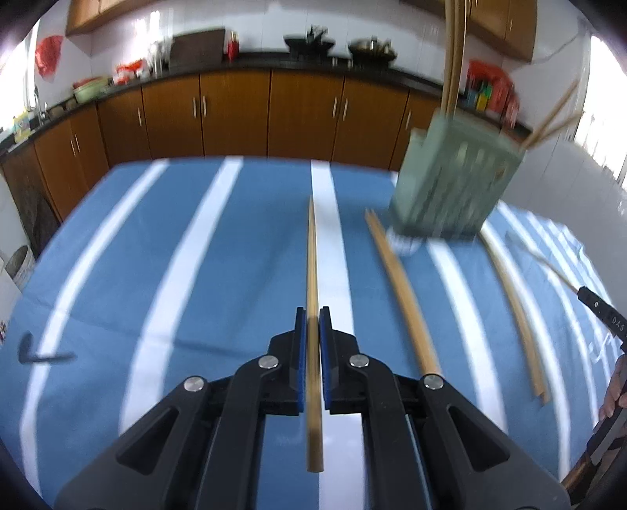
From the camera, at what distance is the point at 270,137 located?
118.2 cm

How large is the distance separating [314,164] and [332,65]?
1052 mm

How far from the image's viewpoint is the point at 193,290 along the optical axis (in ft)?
0.57

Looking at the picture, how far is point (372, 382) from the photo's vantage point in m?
0.06

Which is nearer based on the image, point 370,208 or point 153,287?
point 153,287

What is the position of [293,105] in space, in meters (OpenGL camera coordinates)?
(-0.098, 0.770, -1.061)

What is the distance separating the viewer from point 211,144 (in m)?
1.16

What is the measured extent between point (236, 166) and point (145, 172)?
0.504ft

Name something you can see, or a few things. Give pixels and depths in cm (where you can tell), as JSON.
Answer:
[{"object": "wooden chopstick", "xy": [312, 251]}, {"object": "blue striped tablecloth", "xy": [176, 255], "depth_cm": 19.5}, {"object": "pale green slotted utensil holder", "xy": [454, 181], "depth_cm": 19.6}]

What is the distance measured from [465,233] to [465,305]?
0.340 ft

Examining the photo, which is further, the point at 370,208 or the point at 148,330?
the point at 370,208

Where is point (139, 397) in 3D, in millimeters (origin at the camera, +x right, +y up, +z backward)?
(-115, -93, -107)

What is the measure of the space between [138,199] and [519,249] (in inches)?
22.10

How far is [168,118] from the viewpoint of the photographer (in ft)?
3.24

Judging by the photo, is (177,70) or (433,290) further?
(177,70)

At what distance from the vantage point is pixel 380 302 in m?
0.19

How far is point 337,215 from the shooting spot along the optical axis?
26.2 cm

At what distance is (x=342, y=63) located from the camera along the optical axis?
41.02 inches
